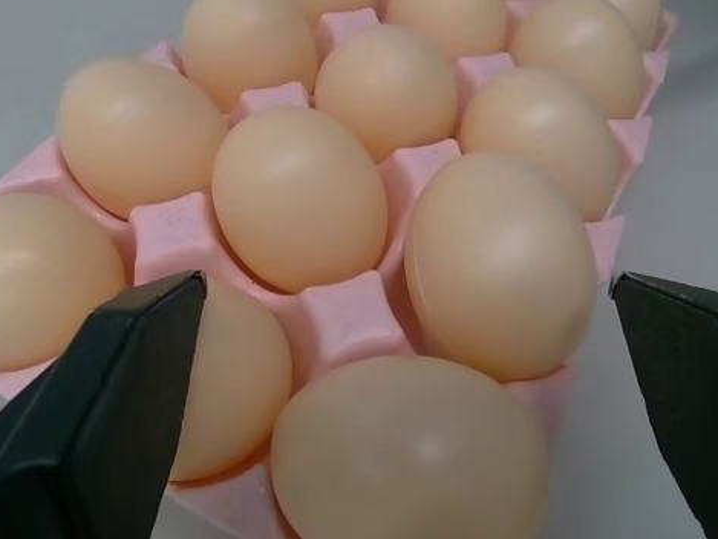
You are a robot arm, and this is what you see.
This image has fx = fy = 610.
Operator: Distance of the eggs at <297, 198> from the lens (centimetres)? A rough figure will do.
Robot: ~12 cm
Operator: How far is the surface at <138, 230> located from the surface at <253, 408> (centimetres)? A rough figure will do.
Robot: ~5 cm
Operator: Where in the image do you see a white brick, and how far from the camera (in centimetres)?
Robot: white brick not found
